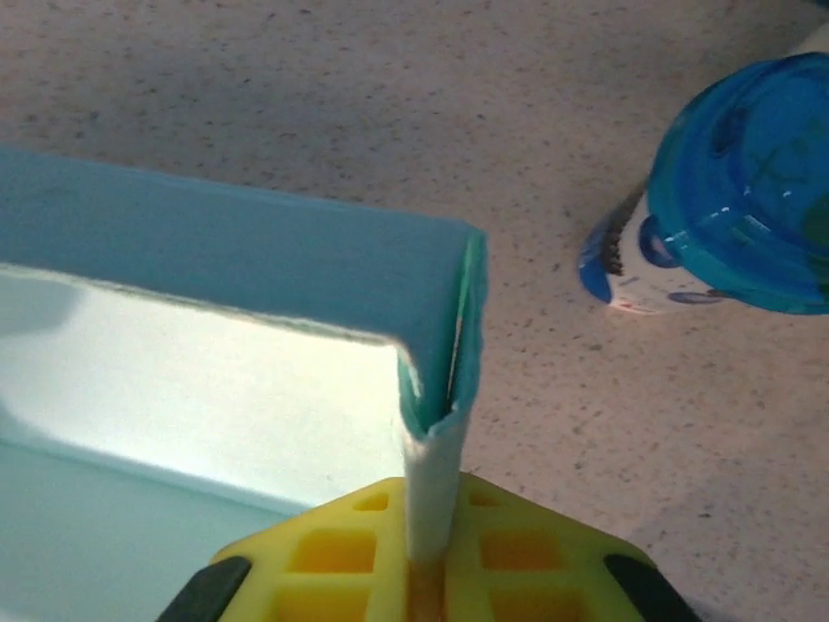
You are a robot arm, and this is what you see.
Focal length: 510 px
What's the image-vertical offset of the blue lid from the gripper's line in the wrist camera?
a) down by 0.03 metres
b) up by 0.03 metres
b

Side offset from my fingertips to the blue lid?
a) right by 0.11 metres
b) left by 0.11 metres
a

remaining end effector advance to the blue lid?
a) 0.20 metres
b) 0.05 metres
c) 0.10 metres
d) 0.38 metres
c

